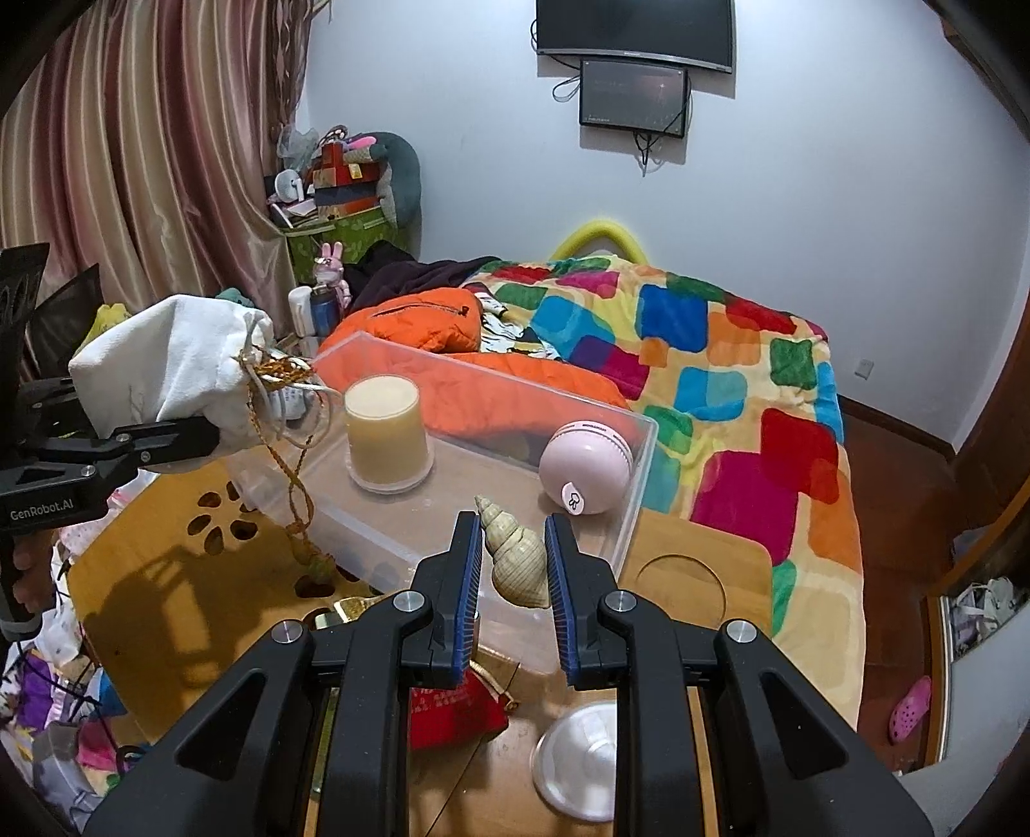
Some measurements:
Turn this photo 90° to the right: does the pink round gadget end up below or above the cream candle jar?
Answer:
below
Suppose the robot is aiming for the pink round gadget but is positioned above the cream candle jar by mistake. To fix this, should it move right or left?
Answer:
right
